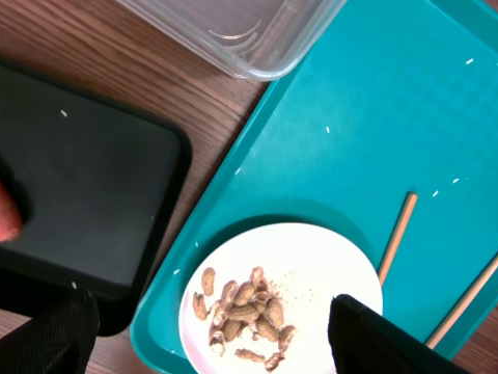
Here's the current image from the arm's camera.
how far left or right do the fingers have to go to be in line with the chopstick located at column 487, row 274
[1] left by 26.8 centimetres
[2] right by 26.8 centimetres
[2]
How far in front of the tool tip does the chopstick located at column 487, row 274 sit along the gripper's axis, ignoring sideways offset?
[1] 35.4 centimetres
[2] 18.7 centimetres
[2]
